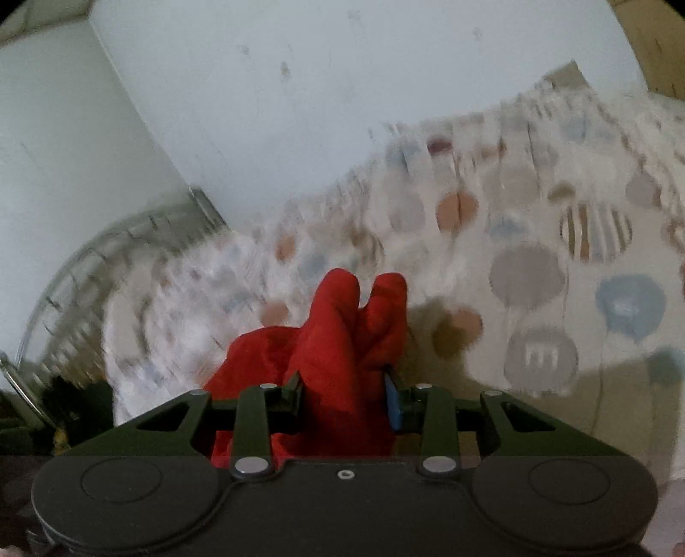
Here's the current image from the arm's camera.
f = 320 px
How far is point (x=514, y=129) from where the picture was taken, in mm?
about 383 millimetres
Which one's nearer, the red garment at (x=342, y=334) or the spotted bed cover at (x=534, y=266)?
the red garment
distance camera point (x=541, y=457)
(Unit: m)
about 0.05 metres
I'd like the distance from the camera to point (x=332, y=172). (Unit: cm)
about 140 centimetres
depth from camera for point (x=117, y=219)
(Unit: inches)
about 52 inches
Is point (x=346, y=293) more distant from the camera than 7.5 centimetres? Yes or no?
yes
